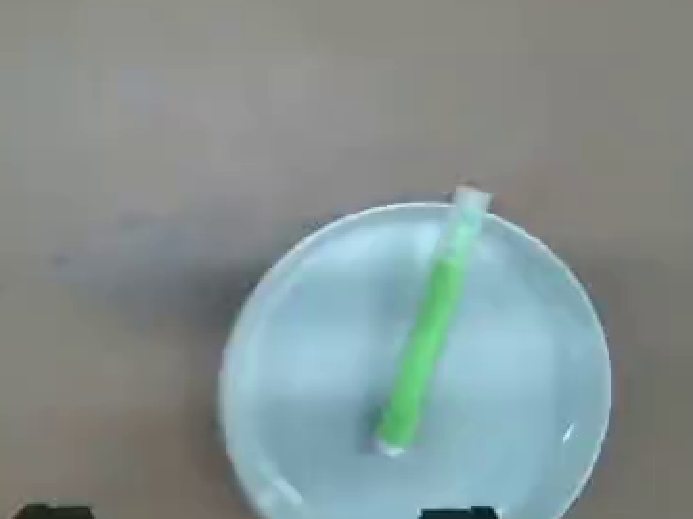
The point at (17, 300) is 0cm above the table.
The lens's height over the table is 36cm.
